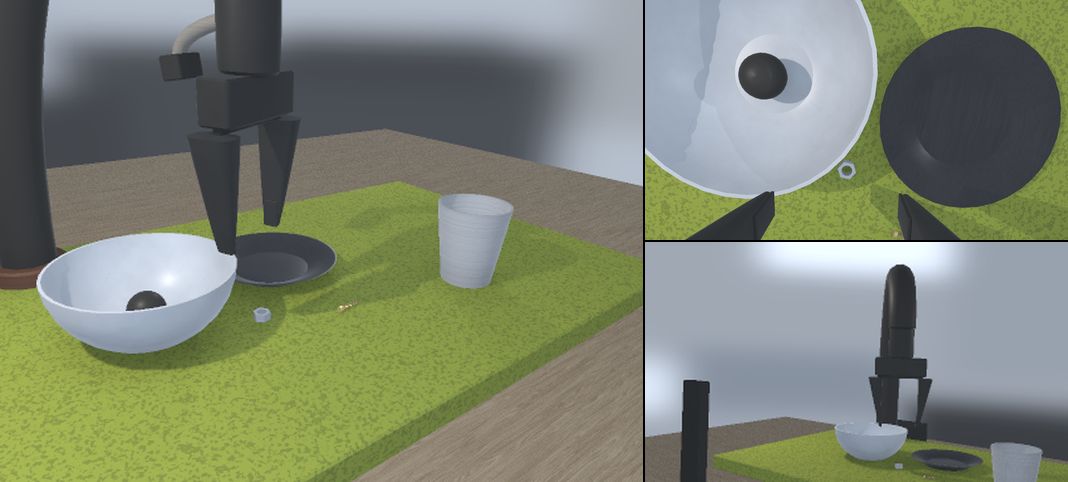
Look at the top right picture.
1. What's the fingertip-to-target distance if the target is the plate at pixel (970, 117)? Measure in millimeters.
160
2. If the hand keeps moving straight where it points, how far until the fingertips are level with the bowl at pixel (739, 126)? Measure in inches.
3.1
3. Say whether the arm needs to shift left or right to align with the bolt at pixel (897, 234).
right
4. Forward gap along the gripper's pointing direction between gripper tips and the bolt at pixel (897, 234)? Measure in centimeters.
8.5
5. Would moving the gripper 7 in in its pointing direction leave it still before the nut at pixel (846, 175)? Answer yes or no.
no
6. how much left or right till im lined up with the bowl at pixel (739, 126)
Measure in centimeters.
9.6 left
